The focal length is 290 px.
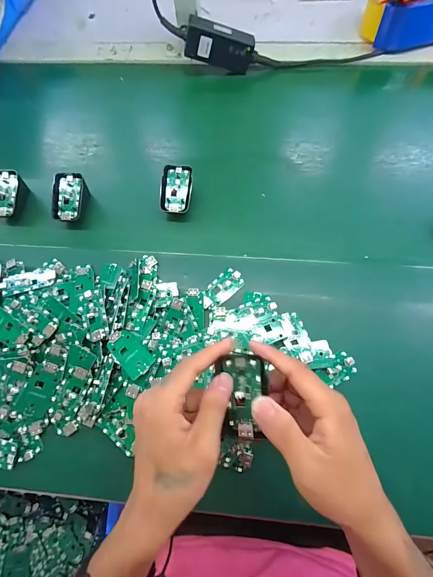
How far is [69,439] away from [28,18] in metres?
0.846

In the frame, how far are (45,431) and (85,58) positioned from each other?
67.3 centimetres

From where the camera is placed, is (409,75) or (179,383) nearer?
(179,383)

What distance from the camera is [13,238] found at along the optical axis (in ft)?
1.468

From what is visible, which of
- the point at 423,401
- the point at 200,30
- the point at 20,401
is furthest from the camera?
the point at 200,30

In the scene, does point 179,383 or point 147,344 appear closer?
point 179,383

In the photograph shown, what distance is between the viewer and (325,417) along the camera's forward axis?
216 mm

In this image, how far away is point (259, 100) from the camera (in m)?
0.582

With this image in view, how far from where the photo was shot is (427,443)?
14.10 inches

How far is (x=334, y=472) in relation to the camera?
0.656ft

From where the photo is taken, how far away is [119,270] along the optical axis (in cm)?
38.2

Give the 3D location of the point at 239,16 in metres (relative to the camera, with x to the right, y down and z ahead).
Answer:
(0.046, -0.556, 0.594)

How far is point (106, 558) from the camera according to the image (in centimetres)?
22.1

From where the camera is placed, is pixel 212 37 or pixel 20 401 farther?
pixel 212 37

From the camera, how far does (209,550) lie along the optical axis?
14.60 inches

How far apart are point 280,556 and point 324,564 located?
5.1 centimetres

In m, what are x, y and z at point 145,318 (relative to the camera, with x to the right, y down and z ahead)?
(-0.087, 0.037, 0.354)

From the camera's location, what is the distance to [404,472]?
367 mm

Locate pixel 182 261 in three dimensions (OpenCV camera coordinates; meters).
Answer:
(-0.046, -0.036, 0.399)

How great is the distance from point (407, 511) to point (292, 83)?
0.711 metres

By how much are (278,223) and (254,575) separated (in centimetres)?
60.1

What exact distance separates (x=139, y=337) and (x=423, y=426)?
1.216 feet

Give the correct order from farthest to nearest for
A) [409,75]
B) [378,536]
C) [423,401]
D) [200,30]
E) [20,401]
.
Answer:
[409,75]
[200,30]
[423,401]
[20,401]
[378,536]
